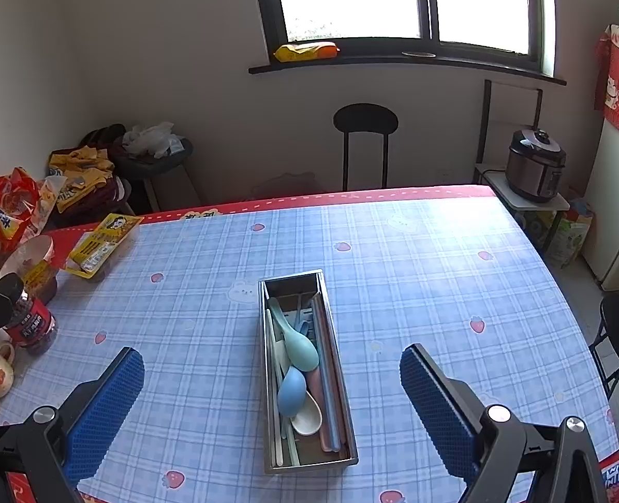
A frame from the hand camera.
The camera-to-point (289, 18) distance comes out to 108.6cm.
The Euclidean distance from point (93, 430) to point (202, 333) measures 40.9cm.
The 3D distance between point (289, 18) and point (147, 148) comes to 81.0cm.
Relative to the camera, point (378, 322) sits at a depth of 45.0cm.
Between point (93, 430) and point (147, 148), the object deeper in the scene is point (147, 148).
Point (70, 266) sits 53.2cm from the camera.
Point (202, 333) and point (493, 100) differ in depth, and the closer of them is point (202, 333).
